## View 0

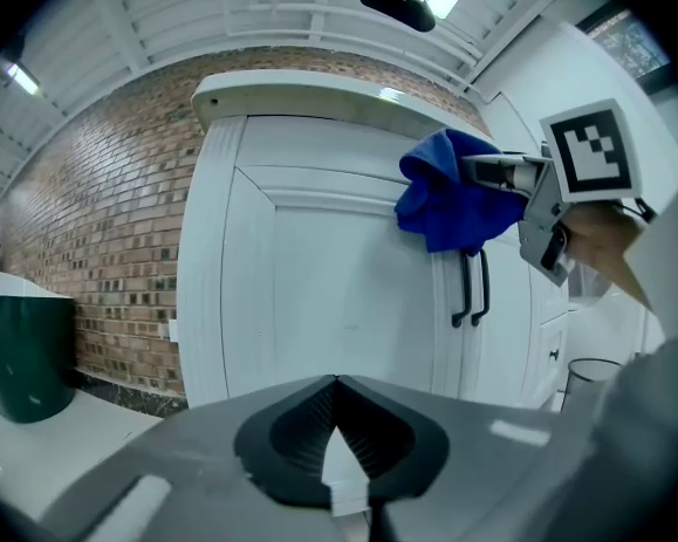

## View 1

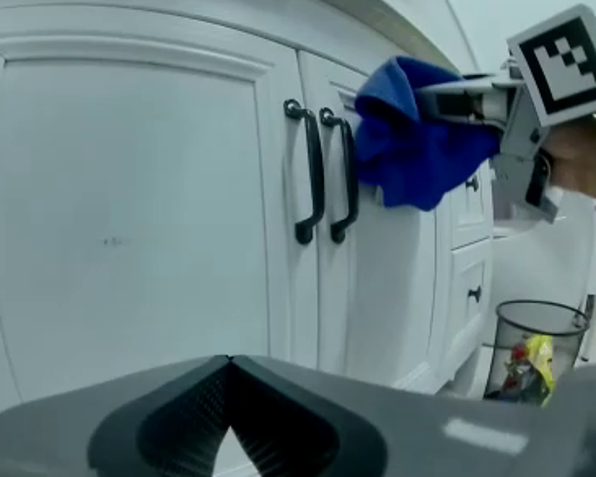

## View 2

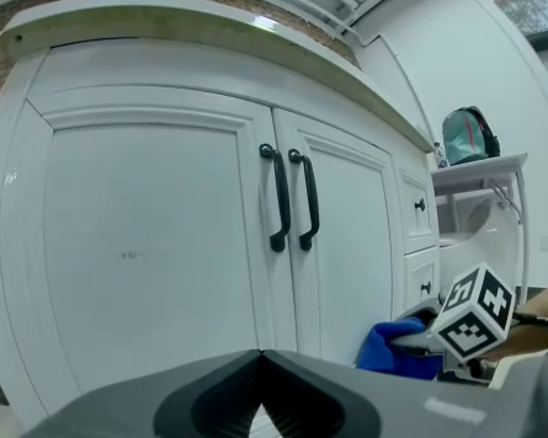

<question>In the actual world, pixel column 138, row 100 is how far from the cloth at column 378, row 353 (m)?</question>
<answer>0.448m</answer>
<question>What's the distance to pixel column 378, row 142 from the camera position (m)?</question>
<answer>0.362m</answer>
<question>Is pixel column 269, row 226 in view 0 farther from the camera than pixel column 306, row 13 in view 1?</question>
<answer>nope</answer>
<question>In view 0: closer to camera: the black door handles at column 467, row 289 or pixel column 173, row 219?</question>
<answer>the black door handles at column 467, row 289</answer>
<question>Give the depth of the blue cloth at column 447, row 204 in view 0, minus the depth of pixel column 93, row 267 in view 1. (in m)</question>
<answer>0.069m</answer>
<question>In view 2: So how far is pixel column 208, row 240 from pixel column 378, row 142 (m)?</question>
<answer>0.386m</answer>
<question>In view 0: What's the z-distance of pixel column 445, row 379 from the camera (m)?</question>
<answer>0.188m</answer>
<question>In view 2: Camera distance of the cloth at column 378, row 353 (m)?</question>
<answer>0.225m</answer>
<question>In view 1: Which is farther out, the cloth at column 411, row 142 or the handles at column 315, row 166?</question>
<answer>the cloth</answer>
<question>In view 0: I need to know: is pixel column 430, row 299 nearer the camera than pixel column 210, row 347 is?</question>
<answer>nope</answer>
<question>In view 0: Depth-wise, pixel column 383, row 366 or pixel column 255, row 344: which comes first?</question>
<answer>pixel column 255, row 344</answer>
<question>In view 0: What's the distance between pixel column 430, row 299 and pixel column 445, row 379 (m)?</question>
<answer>0.112m</answer>
